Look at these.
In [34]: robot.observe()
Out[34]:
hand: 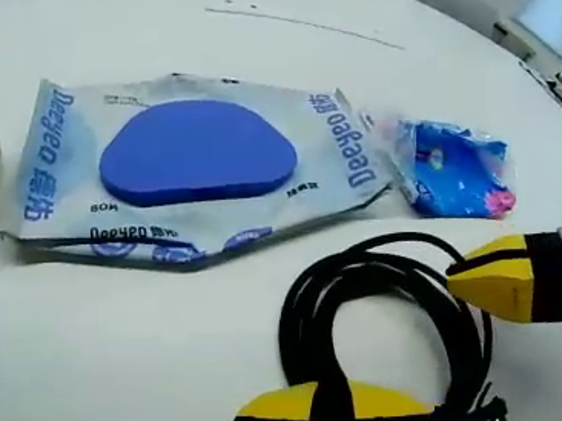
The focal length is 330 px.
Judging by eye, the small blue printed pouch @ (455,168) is 0.24 metres from the camera.
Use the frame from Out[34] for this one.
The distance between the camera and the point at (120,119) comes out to 0.17 metres.
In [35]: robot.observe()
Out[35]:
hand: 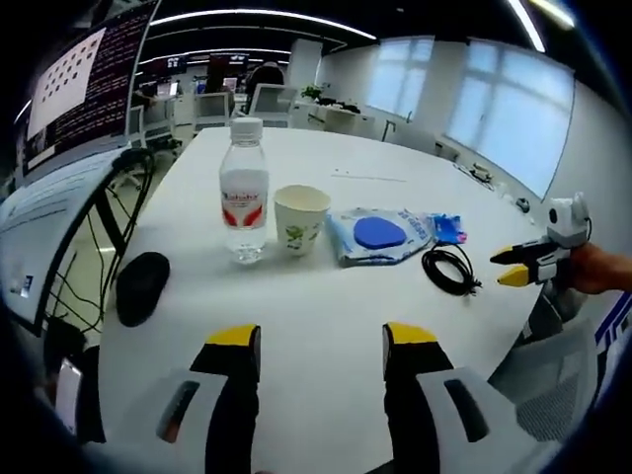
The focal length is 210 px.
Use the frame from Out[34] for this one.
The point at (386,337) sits 0.14 metres from the camera.
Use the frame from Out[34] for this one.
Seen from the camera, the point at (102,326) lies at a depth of 0.11 metres.
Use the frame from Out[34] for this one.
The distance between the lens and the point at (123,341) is 0.11 metres.
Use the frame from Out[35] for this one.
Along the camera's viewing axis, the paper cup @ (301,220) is 0.25 metres out.
